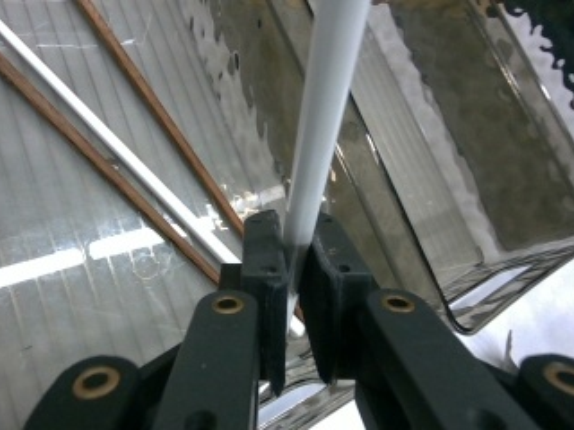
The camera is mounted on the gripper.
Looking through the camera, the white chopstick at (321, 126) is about 3 inches away.
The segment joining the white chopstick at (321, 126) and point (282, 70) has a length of 5 inches.
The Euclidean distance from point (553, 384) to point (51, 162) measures 8 inches.
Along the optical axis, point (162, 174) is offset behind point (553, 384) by 6 inches.
